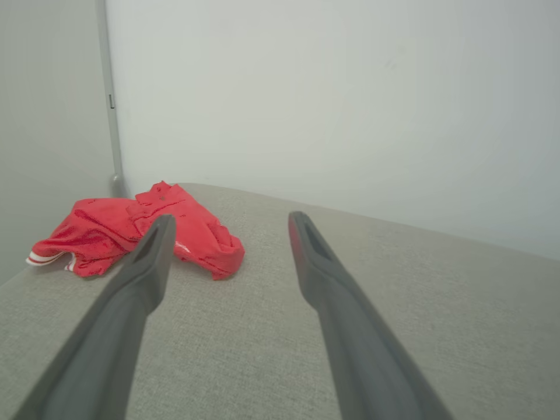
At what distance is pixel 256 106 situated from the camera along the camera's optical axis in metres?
0.665

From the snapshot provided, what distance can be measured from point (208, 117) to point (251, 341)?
0.583 metres

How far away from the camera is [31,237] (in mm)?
552

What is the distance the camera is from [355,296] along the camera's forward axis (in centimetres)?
7.3

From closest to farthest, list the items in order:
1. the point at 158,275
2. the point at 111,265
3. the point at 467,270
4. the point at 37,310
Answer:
the point at 158,275
the point at 37,310
the point at 111,265
the point at 467,270

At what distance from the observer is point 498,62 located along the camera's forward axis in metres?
0.556

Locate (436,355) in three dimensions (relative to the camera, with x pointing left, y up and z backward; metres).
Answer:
(-0.140, -0.131, -0.274)

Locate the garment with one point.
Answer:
[135, 231]

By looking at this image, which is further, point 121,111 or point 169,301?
point 121,111

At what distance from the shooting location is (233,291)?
303 mm

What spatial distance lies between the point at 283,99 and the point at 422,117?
29.4 centimetres

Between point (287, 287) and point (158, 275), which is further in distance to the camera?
point (287, 287)

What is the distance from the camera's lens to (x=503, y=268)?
42.8 centimetres

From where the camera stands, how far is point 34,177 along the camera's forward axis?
53.6cm

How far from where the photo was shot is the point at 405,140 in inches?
25.22

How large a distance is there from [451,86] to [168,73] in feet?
2.040

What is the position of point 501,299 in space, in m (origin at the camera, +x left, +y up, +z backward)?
(-0.257, -0.105, -0.359)

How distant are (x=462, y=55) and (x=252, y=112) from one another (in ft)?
1.405
